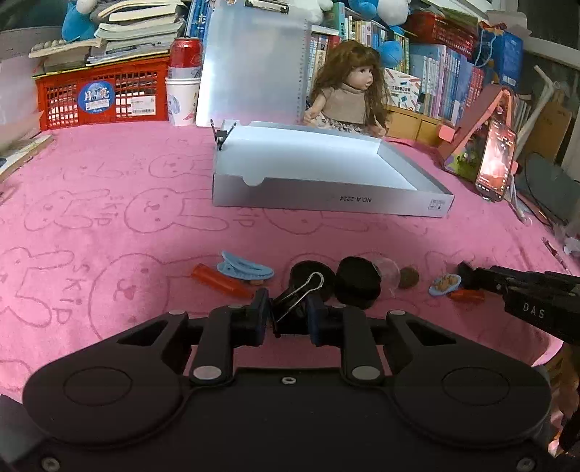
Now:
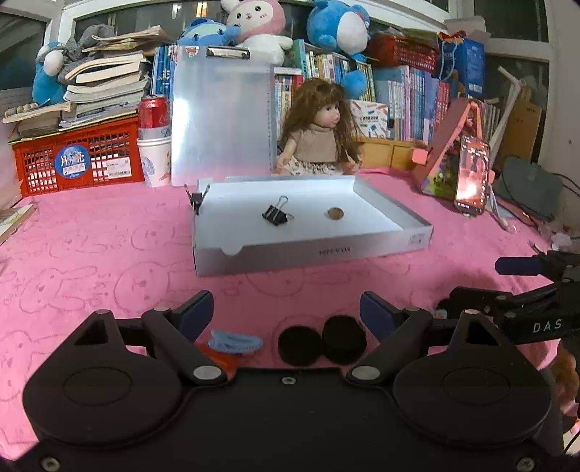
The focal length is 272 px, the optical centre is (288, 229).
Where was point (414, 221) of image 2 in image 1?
[435, 188]
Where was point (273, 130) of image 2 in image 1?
[304, 85]
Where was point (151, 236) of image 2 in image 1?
[169, 166]
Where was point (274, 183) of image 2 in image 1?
[299, 132]
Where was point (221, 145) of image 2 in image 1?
[250, 92]
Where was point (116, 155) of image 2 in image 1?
[142, 93]
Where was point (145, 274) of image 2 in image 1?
[159, 198]
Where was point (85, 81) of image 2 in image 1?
[118, 20]
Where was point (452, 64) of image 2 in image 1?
[489, 53]
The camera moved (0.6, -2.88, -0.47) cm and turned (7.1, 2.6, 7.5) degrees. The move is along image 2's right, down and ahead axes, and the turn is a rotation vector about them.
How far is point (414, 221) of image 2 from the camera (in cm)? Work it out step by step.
Same point in image 1: (435, 188)
Lens distortion: too large to triangulate
Estimated depth: about 36.3 cm
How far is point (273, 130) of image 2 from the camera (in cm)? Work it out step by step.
Same point in image 1: (304, 85)
Lens distortion: too large to triangulate
Estimated depth: about 55.6 cm
